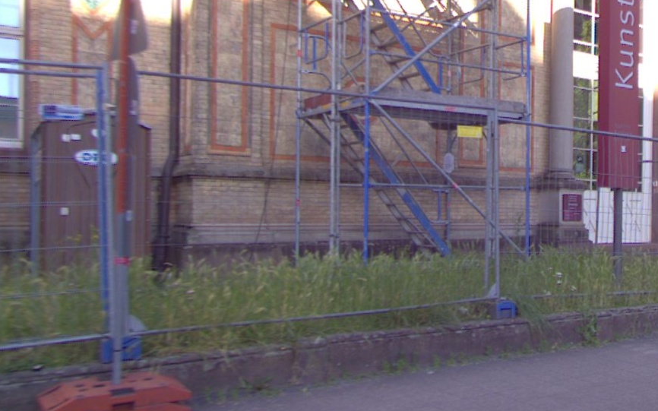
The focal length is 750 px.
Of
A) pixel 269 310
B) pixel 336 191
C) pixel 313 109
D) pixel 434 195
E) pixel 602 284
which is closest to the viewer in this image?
pixel 269 310

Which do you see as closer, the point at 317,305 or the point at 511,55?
the point at 317,305

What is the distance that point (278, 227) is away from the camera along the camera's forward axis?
10811 millimetres

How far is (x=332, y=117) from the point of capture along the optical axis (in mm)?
11246

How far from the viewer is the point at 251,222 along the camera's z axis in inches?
417

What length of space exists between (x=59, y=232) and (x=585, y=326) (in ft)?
19.1

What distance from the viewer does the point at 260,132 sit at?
1074cm

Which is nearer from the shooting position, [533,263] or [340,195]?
[533,263]

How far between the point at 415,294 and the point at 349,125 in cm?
357

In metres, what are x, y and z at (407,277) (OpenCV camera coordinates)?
(0.78, 0.68, 7.39)

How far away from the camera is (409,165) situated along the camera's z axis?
11.8 m

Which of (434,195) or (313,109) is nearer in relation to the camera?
(313,109)

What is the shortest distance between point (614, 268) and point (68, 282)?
6325mm

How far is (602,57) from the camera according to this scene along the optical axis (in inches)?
364

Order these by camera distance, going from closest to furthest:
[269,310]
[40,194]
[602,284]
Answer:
[269,310]
[602,284]
[40,194]

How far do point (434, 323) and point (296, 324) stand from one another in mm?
1320

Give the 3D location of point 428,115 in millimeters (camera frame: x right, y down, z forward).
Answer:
(1371, -1204, 10372)

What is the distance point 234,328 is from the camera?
20.2ft

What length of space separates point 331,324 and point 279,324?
45cm

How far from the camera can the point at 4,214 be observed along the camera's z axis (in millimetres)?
10304

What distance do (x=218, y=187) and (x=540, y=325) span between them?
4.93 m

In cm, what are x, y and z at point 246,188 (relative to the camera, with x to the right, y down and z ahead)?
(-106, -23, 1057)

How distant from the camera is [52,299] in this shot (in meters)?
5.83
